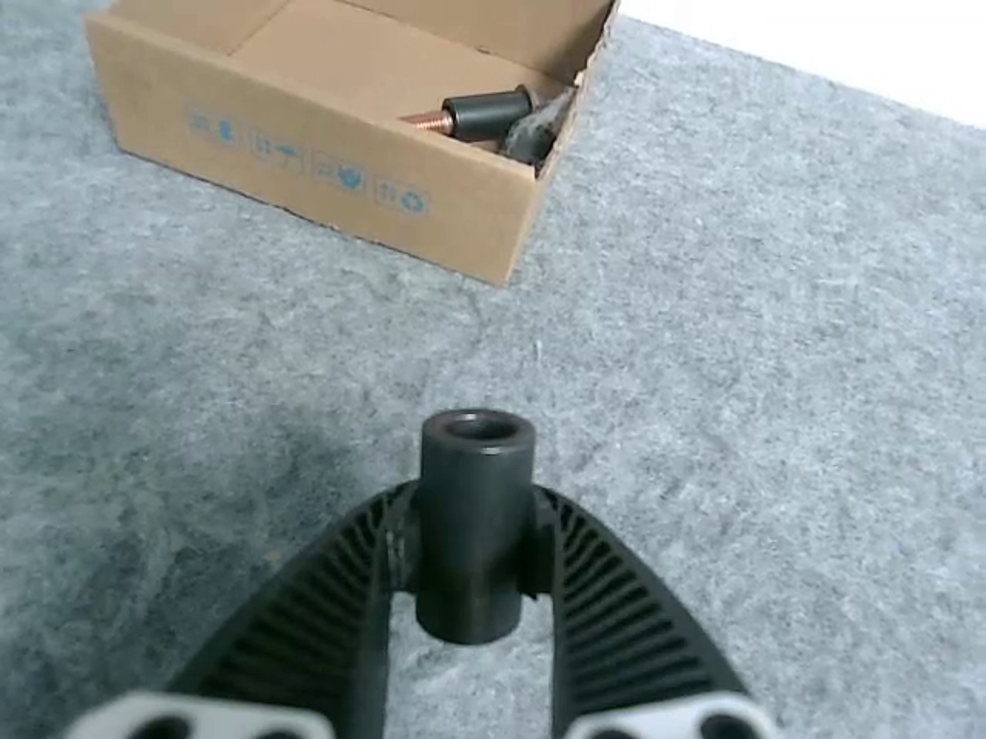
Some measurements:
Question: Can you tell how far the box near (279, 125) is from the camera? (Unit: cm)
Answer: 22.3 cm.

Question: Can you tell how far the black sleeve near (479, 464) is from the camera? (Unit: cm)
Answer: 11.1 cm.

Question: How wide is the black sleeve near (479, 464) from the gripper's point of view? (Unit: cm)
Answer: 1.8 cm.

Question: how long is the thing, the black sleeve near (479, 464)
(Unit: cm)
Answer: 4.0 cm.

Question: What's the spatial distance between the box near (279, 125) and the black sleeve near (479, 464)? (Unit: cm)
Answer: 16.1 cm.

